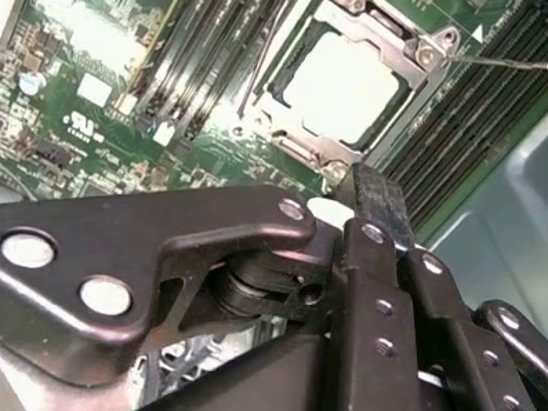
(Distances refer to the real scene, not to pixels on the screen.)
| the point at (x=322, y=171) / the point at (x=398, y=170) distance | 3.9 cm |
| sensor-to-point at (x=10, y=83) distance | 27.2 cm |
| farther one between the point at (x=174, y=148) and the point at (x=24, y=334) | The point at (x=174, y=148) |
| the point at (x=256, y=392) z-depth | 7.2 cm |
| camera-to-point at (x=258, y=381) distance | 7.4 cm |
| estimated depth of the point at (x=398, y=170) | 27.7 cm |
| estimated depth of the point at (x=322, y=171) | 27.8 cm |
